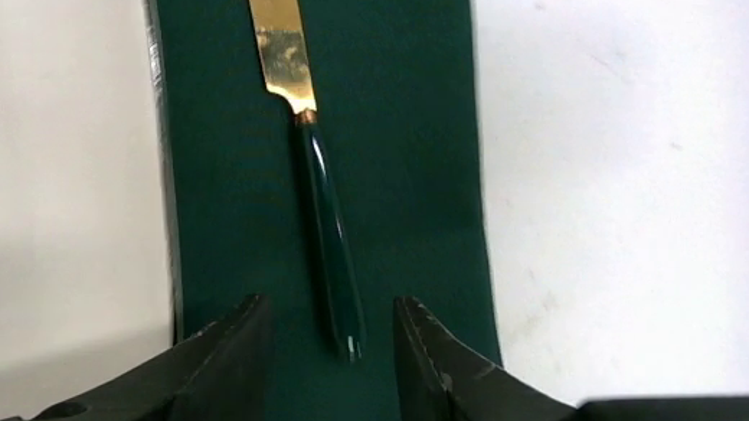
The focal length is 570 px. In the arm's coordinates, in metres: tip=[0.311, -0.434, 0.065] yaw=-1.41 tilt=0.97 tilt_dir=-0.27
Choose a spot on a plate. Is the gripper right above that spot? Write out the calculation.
Plate: pixel (13, 108)
Spot straight below the gripper: (270, 290)
Gap right in the picture ≈ -0.074 m
Gap up in the picture ≈ 0.052 m
Picture right, in the arm's axes = (cos(yaw), sin(yaw)) = (cos(-1.41), sin(-1.41)) = (0.160, -0.987)
Picture up, in the arm's axes = (-sin(yaw), cos(yaw)) = (0.987, 0.160)
Move = gap right · picture right + gap up · picture up = -0.074 · (0.160, -0.987) + 0.052 · (0.987, 0.160) = (0.039, 0.081) m
Target = tip + move = (0.311, -0.434) + (0.039, 0.081) = (0.350, -0.353) m
Distance to move = √(0.039² + 0.081²) = 0.090 m
Lined up (within 0.02 m)? 0.090 ≥ 0.02, so no
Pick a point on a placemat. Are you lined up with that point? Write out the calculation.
Placemat: pixel (401, 65)
Spot straight below the gripper: (270, 290)
Gap right in the picture ≈ 0.053 m
Gap up in the picture ≈ 0.082 m
Picture right, in the arm's axes = (cos(yaw), sin(yaw)) = (cos(-1.41), sin(-1.41)) = (0.160, -0.987)
Picture up, in the arm's axes = (-sin(yaw), cos(yaw)) = (0.987, 0.160)
Move = gap right · picture right + gap up · picture up = 0.053 · (0.160, -0.987) + 0.082 · (0.987, 0.160) = (0.089, -0.039) m
Target = tip + move = (0.311, -0.434) + (0.089, -0.039) = (0.400, -0.473) m
Distance to move = √(0.089² + (-0.039)²) = 0.097 m
Lined up (within 0.02 m)? 0.097 ≥ 0.02, so no
